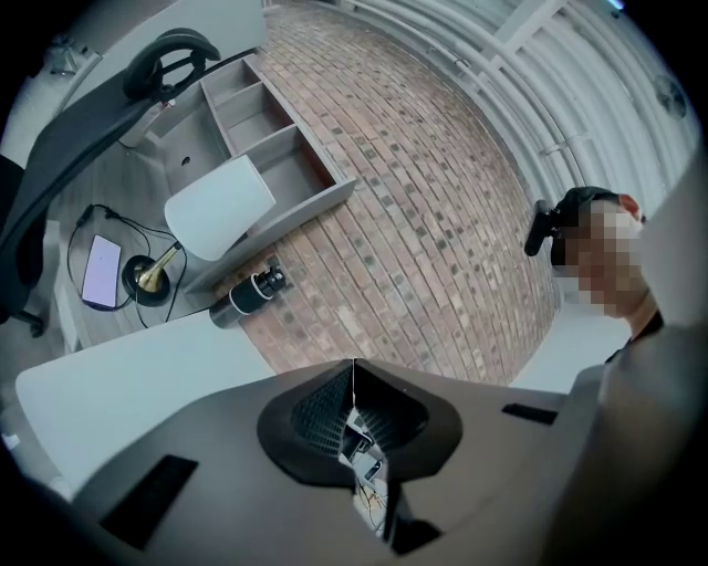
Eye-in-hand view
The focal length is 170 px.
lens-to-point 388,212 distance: 58 cm
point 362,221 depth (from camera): 57 cm
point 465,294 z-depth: 64 cm
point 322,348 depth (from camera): 57 cm
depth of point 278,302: 54 cm
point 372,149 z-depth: 56 cm
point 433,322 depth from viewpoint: 62 cm
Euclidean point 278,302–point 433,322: 59 cm
